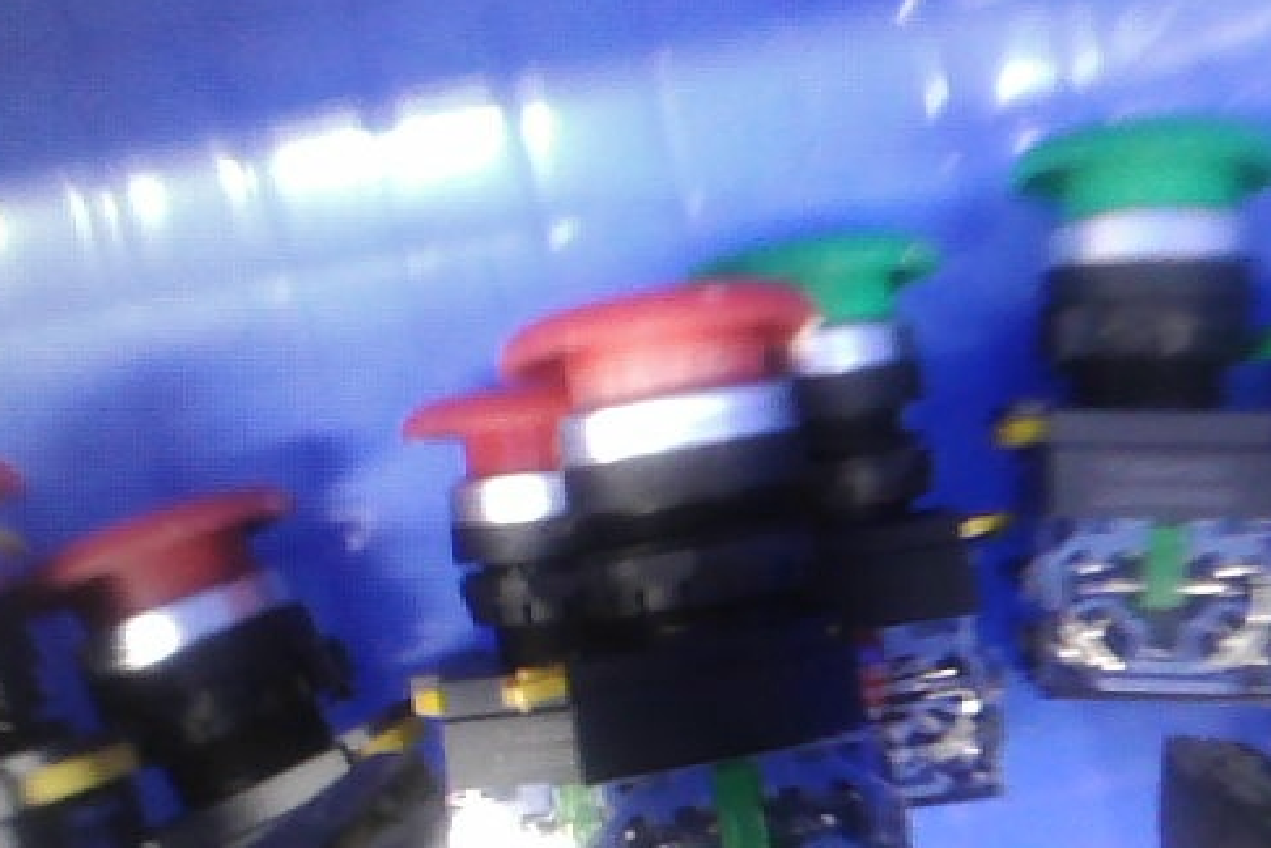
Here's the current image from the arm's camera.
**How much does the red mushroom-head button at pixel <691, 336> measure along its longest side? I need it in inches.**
about 1.5 in

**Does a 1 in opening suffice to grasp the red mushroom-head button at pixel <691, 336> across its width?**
yes

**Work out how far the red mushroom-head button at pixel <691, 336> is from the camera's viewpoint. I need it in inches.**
about 5.7 in

